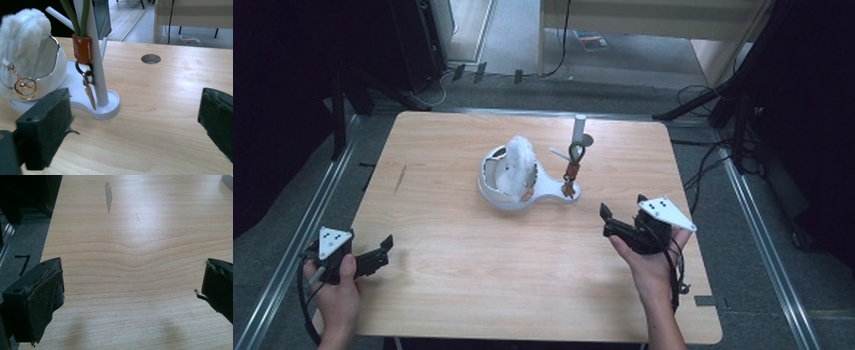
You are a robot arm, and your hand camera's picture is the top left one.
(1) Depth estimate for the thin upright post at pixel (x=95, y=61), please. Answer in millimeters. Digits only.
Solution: 224
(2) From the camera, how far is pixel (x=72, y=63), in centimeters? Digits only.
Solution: 39.0
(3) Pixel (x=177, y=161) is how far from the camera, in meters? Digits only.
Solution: 0.204
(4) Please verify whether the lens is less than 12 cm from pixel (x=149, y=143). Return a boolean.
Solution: false
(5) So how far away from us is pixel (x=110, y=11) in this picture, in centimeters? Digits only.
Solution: 302.5
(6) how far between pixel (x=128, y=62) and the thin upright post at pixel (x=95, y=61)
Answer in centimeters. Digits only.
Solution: 18.3
